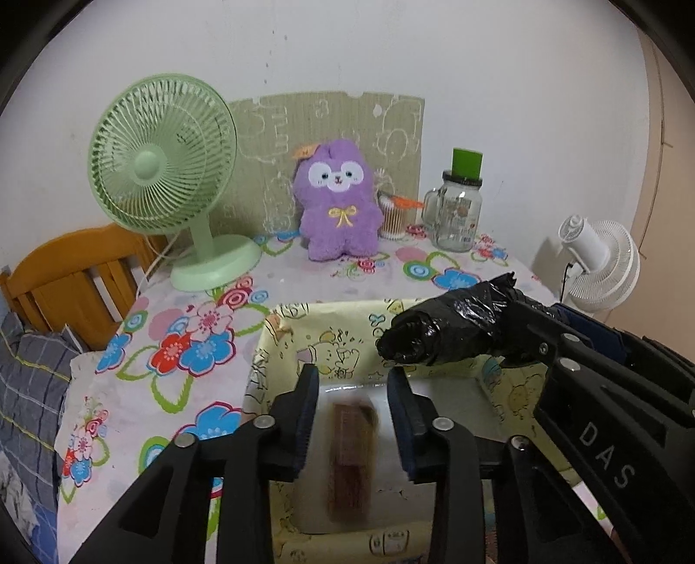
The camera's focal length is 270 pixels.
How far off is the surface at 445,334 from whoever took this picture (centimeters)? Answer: approximately 11.0 centimetres
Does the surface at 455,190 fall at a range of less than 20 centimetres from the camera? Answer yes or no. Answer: no
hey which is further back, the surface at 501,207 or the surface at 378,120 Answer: the surface at 501,207
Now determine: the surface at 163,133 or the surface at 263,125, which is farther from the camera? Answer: the surface at 263,125
